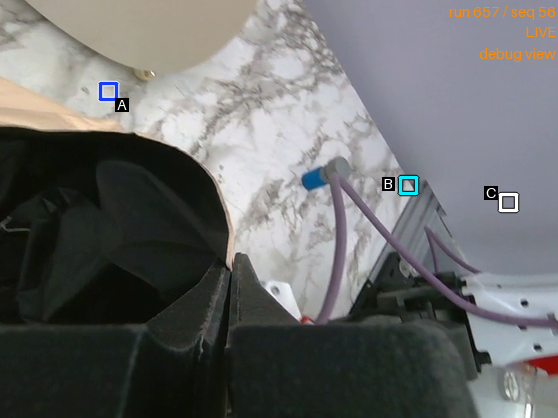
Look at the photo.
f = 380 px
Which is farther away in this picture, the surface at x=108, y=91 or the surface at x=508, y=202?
The surface at x=508, y=202.
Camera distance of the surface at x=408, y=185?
~759 mm.
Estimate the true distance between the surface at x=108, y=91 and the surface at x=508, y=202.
~706 mm.
